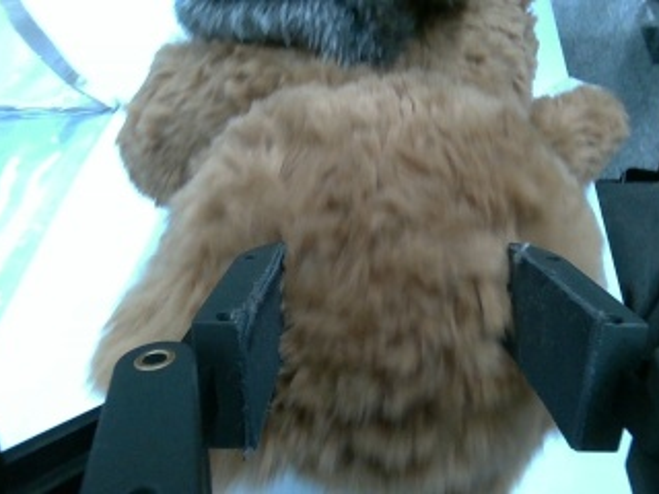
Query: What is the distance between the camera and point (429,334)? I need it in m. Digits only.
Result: 0.086
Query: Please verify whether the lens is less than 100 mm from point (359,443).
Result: yes
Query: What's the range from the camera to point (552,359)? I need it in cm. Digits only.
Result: 7.6
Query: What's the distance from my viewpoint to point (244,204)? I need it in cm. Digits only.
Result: 9.8
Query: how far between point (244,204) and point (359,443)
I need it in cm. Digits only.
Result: 5.4
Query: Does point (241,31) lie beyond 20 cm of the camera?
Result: no
